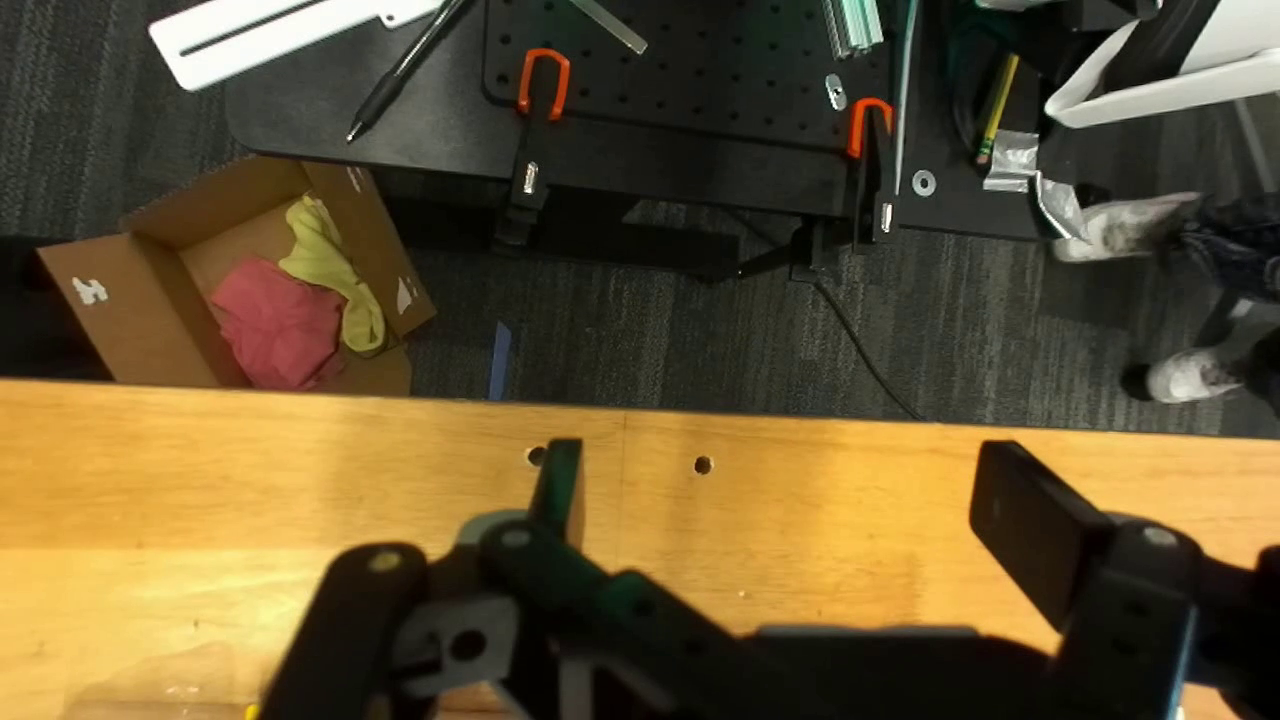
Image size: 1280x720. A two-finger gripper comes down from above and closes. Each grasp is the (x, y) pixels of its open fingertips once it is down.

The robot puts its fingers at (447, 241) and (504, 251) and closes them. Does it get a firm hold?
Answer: No

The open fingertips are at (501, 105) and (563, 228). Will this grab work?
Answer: Yes

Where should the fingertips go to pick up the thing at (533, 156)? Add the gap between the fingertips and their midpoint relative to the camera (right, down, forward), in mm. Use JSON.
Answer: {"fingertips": [[489, 154], [569, 167]], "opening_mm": 52, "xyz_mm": [-73, -131, 473]}

